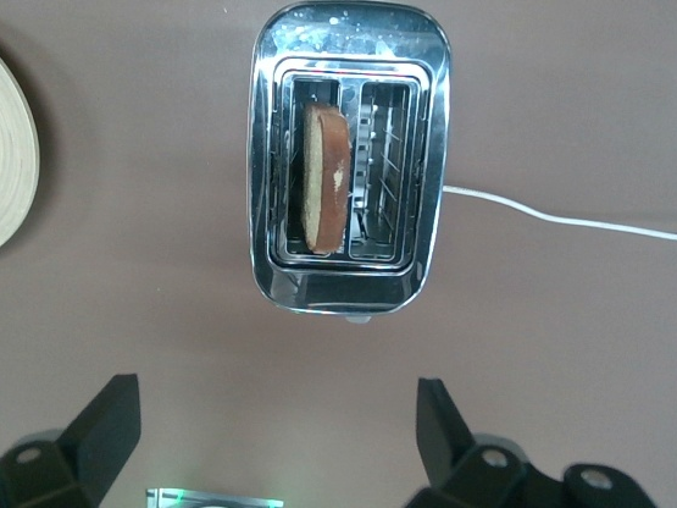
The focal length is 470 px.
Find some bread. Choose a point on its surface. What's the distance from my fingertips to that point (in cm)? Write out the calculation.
Where the fingertips would meet: pixel (283, 388), depth ~ 16.4 cm
Bread: pixel (326, 128), depth ~ 31.3 cm
Forward = object depth - fingertip depth = 31.3 - 16.4 = 14.9 cm
Right of the fingertips ~ 1.9 cm
Down from the fingertips ~ -11.8 cm
Total distance = sqrt(forward**2 + right**2 + down**2) = sqrt(14.9**2 + 1.9**2 + (-11.8)**2) = 19.1 cm
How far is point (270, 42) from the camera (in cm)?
34.3
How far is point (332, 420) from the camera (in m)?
0.639
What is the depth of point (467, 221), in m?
0.567
